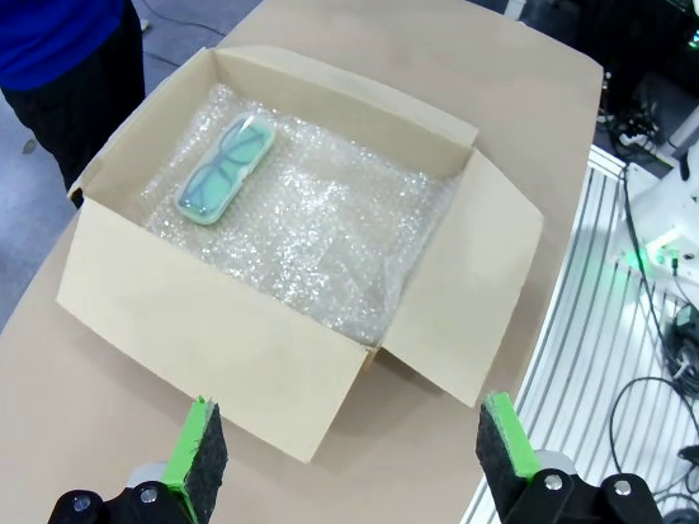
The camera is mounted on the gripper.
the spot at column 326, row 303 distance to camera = 50.2 cm
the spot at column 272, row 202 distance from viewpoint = 55.0 cm
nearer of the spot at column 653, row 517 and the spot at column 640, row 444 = the spot at column 653, row 517
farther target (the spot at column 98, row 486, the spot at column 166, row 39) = the spot at column 166, row 39
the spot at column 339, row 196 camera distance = 55.7 cm
